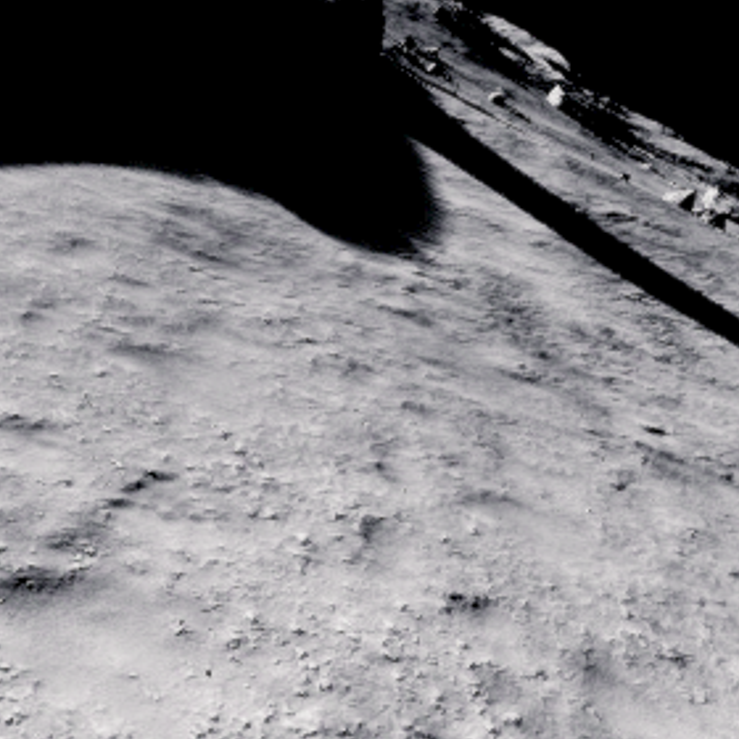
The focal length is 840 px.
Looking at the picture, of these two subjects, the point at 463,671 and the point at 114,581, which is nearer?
the point at 114,581

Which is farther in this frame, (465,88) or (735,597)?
(465,88)

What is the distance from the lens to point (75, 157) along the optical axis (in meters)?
14.3

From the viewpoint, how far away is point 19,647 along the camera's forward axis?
4.91m

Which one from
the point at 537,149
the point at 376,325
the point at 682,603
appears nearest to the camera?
the point at 682,603

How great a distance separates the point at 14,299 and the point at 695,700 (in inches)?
297

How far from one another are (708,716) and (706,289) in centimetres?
2776

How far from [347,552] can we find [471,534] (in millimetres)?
1884

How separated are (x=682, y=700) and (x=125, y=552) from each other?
5.07m

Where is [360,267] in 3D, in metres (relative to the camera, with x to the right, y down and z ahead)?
(-0.31, -2.03, 17.01)

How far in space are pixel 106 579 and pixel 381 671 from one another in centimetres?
209

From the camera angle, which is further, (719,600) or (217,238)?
(217,238)

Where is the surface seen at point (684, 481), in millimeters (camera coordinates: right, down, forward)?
(4621, 1693, 14500)

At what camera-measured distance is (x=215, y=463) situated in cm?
788

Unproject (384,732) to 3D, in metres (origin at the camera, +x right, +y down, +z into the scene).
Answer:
(0.04, 2.38, 5.81)

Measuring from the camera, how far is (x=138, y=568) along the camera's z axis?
6058 mm

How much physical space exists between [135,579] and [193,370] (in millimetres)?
3637

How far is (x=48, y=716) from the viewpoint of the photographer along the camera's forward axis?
461cm

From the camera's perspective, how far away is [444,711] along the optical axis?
6325 mm

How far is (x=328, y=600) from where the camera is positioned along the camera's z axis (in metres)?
6.80

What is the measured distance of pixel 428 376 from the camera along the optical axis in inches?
513

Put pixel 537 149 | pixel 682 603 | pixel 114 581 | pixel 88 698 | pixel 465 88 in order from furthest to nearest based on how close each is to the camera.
pixel 465 88, pixel 537 149, pixel 682 603, pixel 114 581, pixel 88 698

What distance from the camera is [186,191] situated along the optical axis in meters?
15.8
